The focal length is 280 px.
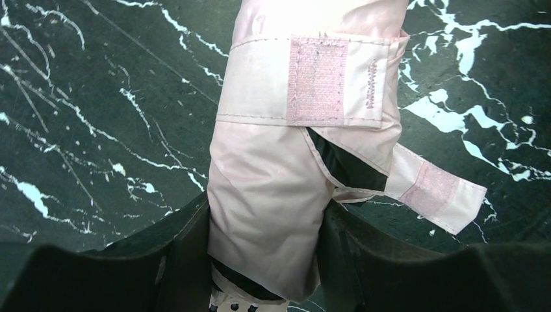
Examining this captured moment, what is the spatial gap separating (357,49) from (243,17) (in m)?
0.040

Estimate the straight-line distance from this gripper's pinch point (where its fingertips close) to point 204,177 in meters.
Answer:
0.041

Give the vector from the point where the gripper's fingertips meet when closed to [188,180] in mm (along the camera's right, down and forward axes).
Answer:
(-46, -5, 18)

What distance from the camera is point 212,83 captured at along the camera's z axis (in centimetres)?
15.3

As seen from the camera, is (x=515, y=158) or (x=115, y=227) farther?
(x=115, y=227)

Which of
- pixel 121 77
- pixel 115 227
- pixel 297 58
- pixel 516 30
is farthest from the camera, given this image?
pixel 115 227

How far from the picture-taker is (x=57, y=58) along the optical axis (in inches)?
6.40

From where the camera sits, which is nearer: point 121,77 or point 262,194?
point 262,194

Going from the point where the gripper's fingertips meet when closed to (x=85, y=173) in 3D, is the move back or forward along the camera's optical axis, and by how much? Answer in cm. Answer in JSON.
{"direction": "forward", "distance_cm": 2.7}

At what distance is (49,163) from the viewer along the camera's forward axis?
17.9cm

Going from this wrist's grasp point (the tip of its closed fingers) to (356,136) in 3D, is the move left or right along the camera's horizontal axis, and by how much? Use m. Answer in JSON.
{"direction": "right", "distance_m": 0.033}

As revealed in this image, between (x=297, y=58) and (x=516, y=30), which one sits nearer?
(x=297, y=58)

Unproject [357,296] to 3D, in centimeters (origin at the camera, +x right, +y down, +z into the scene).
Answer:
(2.4, 3.8, 7.7)

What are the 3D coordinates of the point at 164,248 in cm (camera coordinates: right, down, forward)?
(-2.8, 2.3, 7.3)

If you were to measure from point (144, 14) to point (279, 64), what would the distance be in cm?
10.3

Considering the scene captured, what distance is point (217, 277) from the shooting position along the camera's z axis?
116mm

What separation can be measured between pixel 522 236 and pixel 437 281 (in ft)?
0.491

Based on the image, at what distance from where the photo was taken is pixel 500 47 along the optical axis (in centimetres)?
13.1

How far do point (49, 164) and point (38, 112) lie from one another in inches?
1.30

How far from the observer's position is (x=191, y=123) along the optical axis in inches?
6.29

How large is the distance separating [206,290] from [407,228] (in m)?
0.111

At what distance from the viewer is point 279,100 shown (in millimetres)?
94

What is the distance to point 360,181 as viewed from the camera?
0.104 metres

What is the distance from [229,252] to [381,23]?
0.327 ft

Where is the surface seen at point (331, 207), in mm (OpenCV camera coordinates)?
(24, 19, 112)

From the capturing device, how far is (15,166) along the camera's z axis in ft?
0.599

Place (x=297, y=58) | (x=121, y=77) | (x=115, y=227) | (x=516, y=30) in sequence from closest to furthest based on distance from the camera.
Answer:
1. (x=297, y=58)
2. (x=516, y=30)
3. (x=121, y=77)
4. (x=115, y=227)
